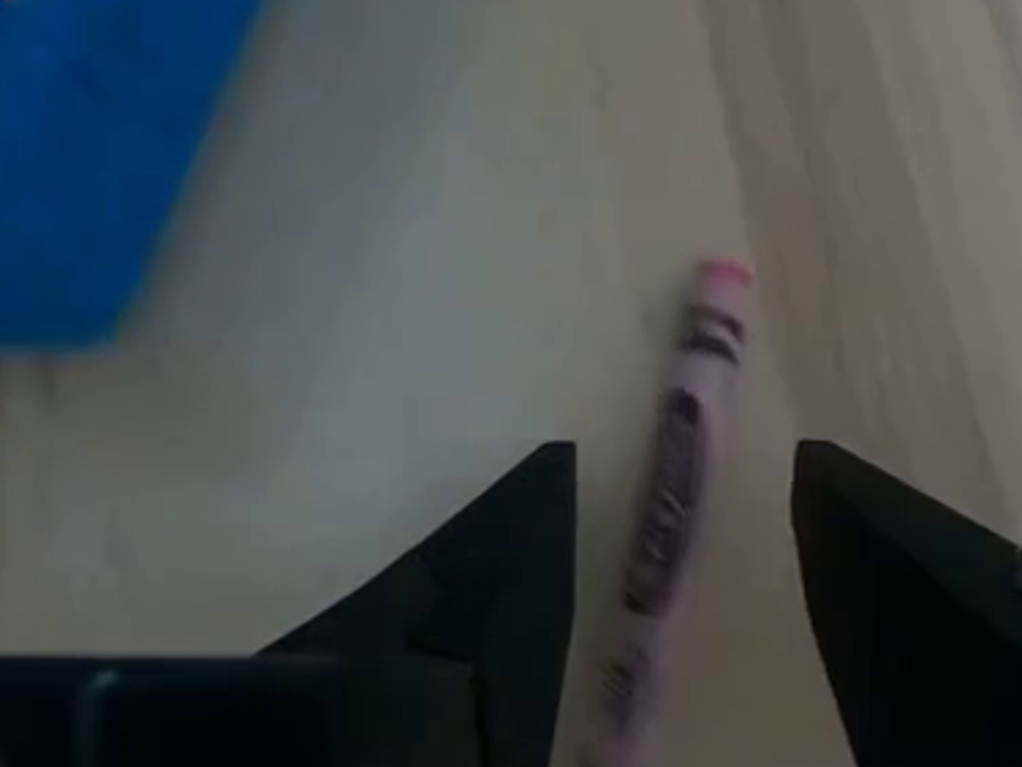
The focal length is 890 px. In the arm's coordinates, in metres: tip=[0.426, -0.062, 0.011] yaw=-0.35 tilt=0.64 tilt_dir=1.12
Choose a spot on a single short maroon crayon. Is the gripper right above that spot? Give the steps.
Single short maroon crayon: at (670, 469)
Going straight down, the gripper lands at: (677, 485)
Error right in the picture ≈ -0.001 m
Error up in the picture ≈ 0.003 m
Picture right, in the arm's axes = (cos(yaw), sin(yaw)) = (cos(-0.35), sin(-0.35)) = (0.939, -0.343)
Picture up, in the arm's axes = (-sin(yaw), cos(yaw)) = (0.343, 0.939)
Move = error right × picture right + error up × picture up = -0.001 × (0.939, -0.343) + 0.003 × (0.343, 0.939) = (0.000, 0.003) m
Target = tip + move = (0.426, -0.062) + (0.000, 0.003) = (0.426, -0.059) m
Distance to move = √(0.000² + 0.003²) = 0.003 m
Lined up (within 0.02 m)? 0.003 < 0.02, so yes
